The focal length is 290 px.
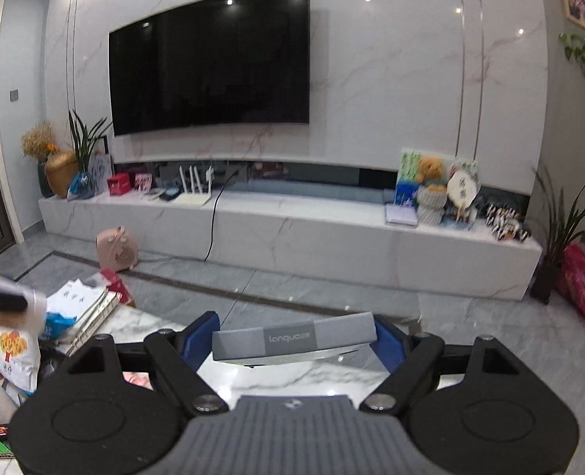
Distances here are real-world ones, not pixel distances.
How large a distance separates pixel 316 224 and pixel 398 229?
36.0 cm

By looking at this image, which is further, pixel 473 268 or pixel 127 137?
pixel 127 137

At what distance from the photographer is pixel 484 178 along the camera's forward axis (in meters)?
1.24

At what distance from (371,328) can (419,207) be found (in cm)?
130.3

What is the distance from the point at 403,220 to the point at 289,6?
3.709ft

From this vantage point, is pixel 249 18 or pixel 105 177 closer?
pixel 249 18

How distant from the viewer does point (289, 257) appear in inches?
55.24

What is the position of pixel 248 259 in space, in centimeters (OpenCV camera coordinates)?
(-22.1, 11.0, 146.8)

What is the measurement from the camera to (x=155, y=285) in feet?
4.41

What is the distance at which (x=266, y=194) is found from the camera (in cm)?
155.6

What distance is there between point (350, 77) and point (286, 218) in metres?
0.74

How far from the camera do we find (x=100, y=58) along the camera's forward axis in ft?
4.51

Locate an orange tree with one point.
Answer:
(14, 349)

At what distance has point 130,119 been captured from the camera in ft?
4.77

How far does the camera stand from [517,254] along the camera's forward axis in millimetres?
1099

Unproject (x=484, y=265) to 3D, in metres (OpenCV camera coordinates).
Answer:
(0.903, 0.122, 1.168)

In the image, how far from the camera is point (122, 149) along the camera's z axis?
1.65 m

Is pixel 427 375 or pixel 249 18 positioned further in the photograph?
pixel 249 18
